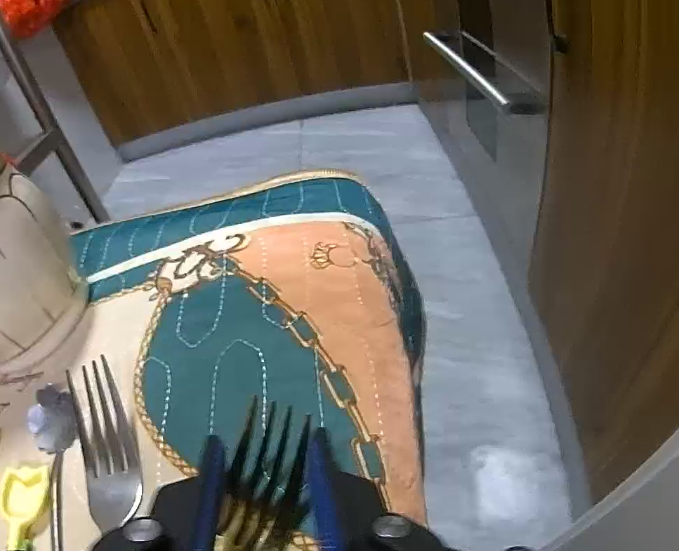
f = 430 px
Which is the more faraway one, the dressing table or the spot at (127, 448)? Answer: Not found
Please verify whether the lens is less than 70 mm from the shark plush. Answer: Not in the image
Is the gold fork at a shallower depth than the spot at (161, 500)? Answer: No
